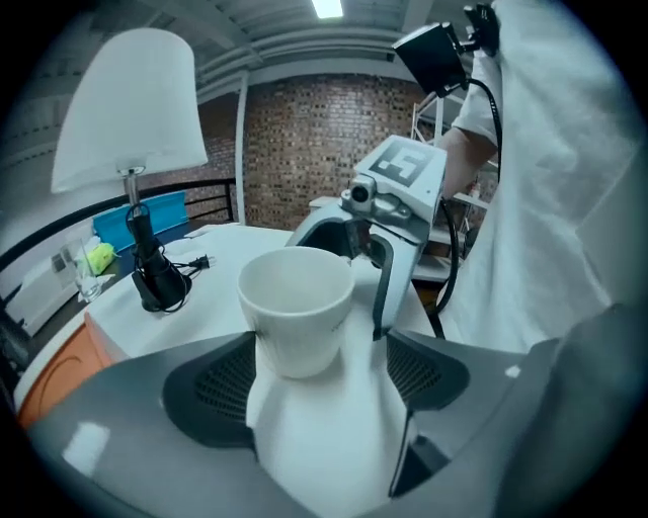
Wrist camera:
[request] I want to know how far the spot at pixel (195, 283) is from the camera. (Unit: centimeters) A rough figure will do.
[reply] I'd say 22 cm.
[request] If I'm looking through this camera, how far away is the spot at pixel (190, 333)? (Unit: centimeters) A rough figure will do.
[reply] About 14 cm.
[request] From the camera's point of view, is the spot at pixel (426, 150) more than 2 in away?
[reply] yes
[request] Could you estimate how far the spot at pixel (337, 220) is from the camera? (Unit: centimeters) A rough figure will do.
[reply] I'd estimate 16 cm.
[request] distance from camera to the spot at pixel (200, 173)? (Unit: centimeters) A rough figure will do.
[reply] Looks like 201 cm.
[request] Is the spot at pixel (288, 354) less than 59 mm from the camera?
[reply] no
